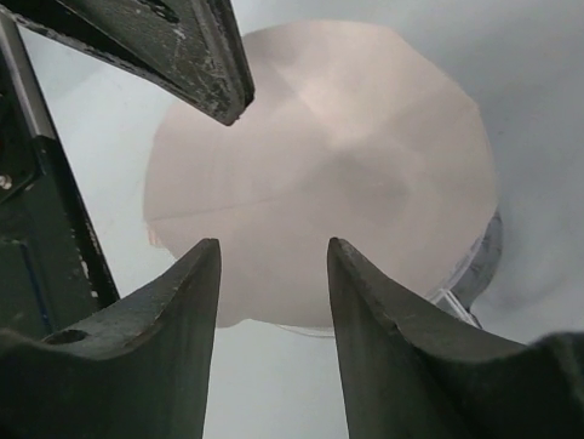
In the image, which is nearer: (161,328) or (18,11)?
(161,328)

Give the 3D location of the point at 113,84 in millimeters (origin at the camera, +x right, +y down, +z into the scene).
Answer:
(-169, -127, 434)

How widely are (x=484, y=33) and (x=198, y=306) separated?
29.9 cm

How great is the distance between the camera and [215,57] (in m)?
0.140

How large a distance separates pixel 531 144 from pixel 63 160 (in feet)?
1.326

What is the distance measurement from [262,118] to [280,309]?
71 mm

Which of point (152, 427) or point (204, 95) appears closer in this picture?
point (152, 427)

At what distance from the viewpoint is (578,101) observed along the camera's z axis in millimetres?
295

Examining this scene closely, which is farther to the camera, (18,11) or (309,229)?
(309,229)

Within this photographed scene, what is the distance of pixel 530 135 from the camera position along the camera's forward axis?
30.3cm

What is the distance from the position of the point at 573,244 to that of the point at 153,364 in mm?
288

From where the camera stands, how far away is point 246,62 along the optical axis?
0.486 ft

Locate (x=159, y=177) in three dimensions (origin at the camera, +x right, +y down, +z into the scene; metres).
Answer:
(-0.048, -0.015, 0.170)

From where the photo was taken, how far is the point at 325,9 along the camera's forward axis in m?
0.364

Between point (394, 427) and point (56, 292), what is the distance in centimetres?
42.2

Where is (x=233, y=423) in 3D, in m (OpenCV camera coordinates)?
(-0.043, 0.150, 0.354)

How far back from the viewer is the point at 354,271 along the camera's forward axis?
4.39 inches

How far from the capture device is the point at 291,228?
0.604 feet

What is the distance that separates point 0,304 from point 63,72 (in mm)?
236

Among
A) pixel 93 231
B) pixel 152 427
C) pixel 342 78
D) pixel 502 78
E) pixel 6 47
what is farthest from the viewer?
pixel 6 47

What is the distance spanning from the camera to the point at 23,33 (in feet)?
1.605

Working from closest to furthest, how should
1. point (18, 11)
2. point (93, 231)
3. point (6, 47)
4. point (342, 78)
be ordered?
point (18, 11), point (342, 78), point (93, 231), point (6, 47)

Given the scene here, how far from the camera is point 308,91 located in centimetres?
17.3
